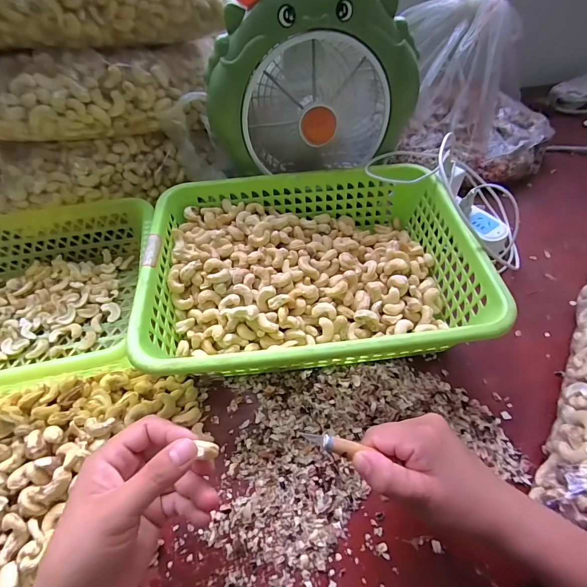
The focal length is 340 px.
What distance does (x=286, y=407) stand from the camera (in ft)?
1.144

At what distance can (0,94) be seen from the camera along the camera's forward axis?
36.5cm

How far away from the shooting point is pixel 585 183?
56.1 cm

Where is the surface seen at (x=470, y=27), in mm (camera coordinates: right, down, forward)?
(261, -393, 500)

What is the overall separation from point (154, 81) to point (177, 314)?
0.283 m

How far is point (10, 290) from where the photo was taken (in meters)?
0.436

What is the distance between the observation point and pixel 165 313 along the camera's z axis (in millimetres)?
356

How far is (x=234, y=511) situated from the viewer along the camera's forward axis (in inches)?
11.59

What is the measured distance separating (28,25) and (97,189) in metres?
0.169

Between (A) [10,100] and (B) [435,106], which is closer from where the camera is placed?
(A) [10,100]

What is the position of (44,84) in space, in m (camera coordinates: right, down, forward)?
(-0.269, -0.226, 0.367)

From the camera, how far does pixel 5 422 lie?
30.8cm

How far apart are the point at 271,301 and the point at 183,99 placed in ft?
0.948

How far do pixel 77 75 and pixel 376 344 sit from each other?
0.432 m

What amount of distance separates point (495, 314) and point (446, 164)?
0.222 meters

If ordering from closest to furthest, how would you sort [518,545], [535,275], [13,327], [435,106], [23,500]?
[518,545] < [23,500] < [13,327] < [535,275] < [435,106]

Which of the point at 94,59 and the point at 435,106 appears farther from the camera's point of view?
the point at 435,106

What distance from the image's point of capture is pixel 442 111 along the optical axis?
1.809ft

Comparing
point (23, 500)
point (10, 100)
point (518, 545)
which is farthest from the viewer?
point (10, 100)

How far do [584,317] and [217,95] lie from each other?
18.89 inches

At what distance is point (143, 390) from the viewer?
1.135 ft

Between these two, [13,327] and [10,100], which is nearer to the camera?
[10,100]

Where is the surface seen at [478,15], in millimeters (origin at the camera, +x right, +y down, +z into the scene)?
(268, -402, 491)
